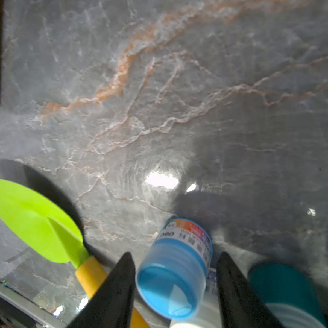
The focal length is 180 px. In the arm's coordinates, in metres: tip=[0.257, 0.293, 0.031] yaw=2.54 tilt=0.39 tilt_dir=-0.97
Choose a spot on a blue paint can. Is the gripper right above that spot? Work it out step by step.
Blue paint can: pixel (174, 278)
Where the gripper would land: (174, 264)
Error right in the picture ≈ 0.004 m
Error up in the picture ≈ 0.004 m
Picture right, in the arm's axes = (cos(yaw), sin(yaw)) = (cos(2.54), sin(2.54)) = (-0.824, 0.566)
Picture up, in the arm's axes = (-sin(yaw), cos(yaw)) = (-0.566, -0.824)
Move = error right × picture right + error up × picture up = 0.004 × (-0.824, 0.566) + 0.004 × (-0.566, -0.824) = (-0.006, -0.001) m
Target = tip + move = (0.257, 0.293) + (-0.006, -0.001) = (0.251, 0.292) m
Length of the move = √((-0.006)² + (-0.001)²) = 0.006 m
Lined up (within 0.02 m)? 0.006 < 0.02, so yes
